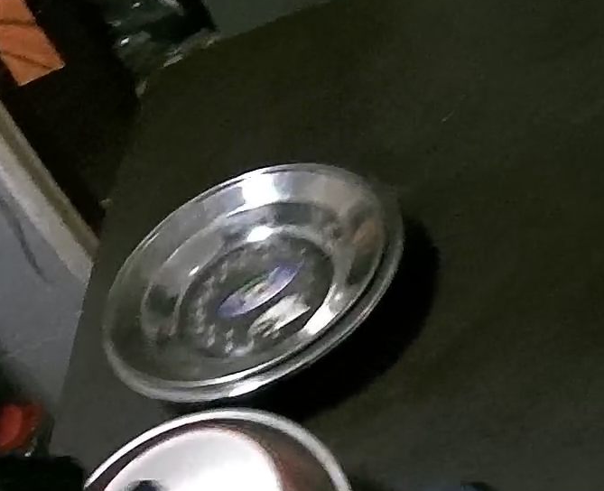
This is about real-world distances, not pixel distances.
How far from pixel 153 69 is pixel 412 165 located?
1569mm

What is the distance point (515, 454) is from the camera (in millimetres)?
241

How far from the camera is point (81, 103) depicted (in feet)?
5.852

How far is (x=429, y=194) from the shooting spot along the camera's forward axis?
38.3cm

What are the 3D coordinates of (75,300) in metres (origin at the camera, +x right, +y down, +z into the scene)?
(-0.428, 0.097, 1.219)

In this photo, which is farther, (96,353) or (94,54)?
(94,54)

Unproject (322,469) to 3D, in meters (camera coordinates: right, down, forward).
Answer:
(0.007, 0.073, 0.212)

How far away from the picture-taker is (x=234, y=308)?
359 millimetres

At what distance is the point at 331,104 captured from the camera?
1.674ft

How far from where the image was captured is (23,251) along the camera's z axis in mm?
1134

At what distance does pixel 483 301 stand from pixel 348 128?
0.206 meters

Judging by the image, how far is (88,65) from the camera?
1722 millimetres

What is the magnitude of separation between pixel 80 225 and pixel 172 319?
88.6cm

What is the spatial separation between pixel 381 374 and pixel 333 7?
49.4 centimetres

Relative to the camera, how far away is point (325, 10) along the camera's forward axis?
2.225 feet

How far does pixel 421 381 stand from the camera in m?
0.285

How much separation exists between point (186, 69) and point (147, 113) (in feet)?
0.268

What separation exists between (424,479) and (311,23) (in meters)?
0.527

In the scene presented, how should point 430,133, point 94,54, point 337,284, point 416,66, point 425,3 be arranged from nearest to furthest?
point 337,284 < point 430,133 < point 416,66 < point 425,3 < point 94,54

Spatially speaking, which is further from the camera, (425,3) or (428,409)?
(425,3)

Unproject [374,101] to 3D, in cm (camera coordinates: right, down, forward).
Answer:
(5.3, -10.8, 49.2)

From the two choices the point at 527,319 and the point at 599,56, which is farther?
the point at 599,56

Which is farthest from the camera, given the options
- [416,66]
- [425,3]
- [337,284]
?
[425,3]
